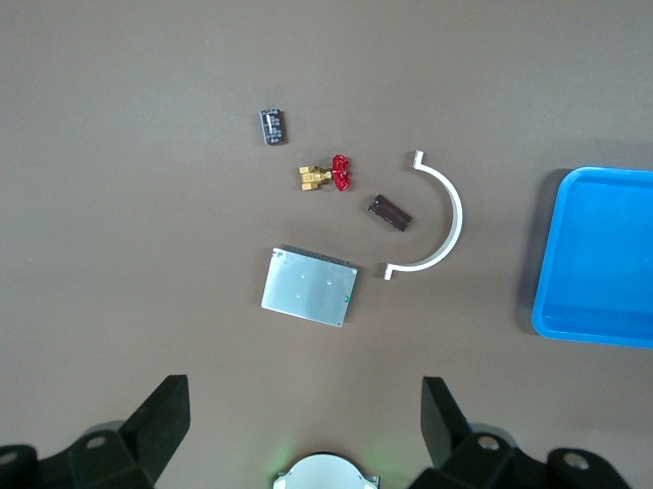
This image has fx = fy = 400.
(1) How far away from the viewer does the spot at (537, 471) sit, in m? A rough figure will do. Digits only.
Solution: 0.10
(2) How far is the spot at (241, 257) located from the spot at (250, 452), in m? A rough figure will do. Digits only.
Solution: 0.37
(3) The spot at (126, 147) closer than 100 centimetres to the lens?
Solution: yes
